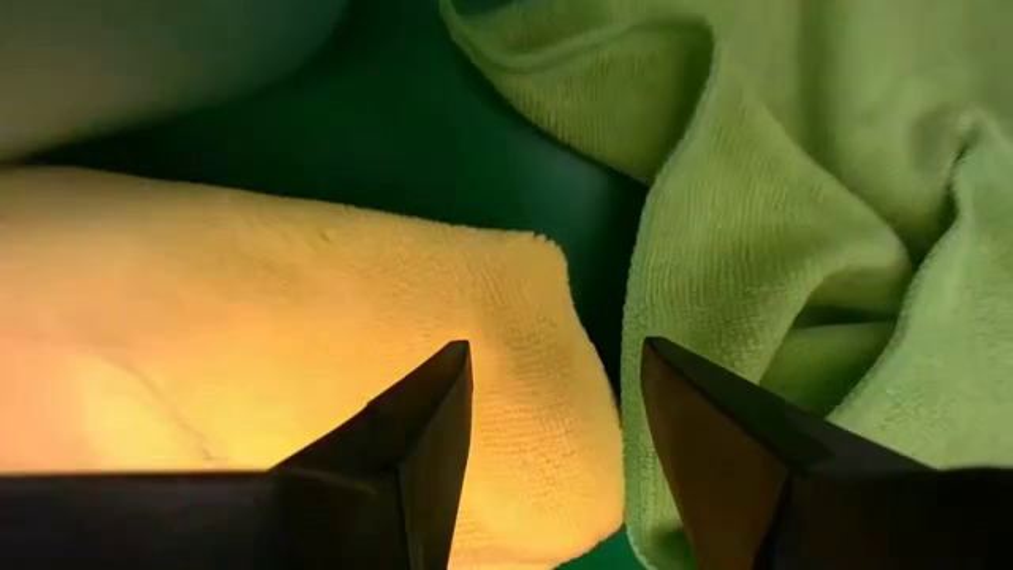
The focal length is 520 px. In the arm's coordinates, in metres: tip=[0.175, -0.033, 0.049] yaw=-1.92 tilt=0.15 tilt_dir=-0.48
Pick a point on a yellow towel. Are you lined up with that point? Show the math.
Yellow towel: at (219, 311)
Spot straight below the gripper: (545, 344)
Error right in the picture ≈ -0.082 m
Error up in the picture ≈ 0.008 m
Picture right, in the arm's axes = (cos(yaw), sin(yaw)) = (cos(-1.92), sin(-1.92)) = (-0.342, -0.940)
Picture up, in the arm's axes = (-sin(yaw), cos(yaw)) = (0.940, -0.342)
Move = error right × picture right + error up × picture up = -0.082 × (-0.342, -0.940) + 0.008 × (0.940, -0.342) = (0.036, 0.074) m
New position = tip + move = (0.175, -0.033) + (0.036, 0.074) = (0.211, 0.041) m
Distance to move = √(0.036² + 0.074²) = 0.082 m
Lined up (within 0.02 m)? 0.082 ≥ 0.02, so no
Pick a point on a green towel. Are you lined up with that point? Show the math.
Green towel: at (803, 117)
Spot straight below the gripper: (545, 344)
Error right in the picture ≈ 0.080 m
Error up in the picture ≈ 0.059 m
Picture right, in the arm's axes = (cos(yaw), sin(yaw)) = (cos(-1.92), sin(-1.92)) = (-0.342, -0.940)
Picture up, in the arm's axes = (-sin(yaw), cos(yaw)) = (0.940, -0.342)
Move = error right × picture right + error up × picture up = 0.080 × (-0.342, -0.940) + 0.059 × (0.940, -0.342) = (0.028, -0.095) m
New position = tip + move = (0.175, -0.033) + (0.028, -0.095) = (0.203, -0.128) m
Distance to move = √(0.028² + (-0.095)²) = 0.099 m
Lined up (within 0.02 m)? 0.099 ≥ 0.02, so no
